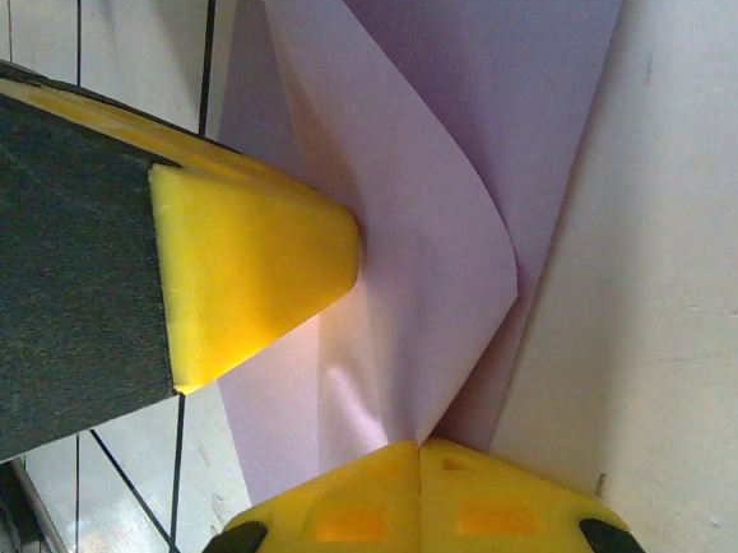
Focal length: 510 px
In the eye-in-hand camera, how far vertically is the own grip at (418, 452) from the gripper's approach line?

up by 1.0cm

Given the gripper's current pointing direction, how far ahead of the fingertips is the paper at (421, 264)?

1.3cm

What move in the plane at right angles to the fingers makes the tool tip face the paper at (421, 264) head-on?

right by 0.0cm / up by 3.5cm

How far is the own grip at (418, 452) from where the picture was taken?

8.3cm

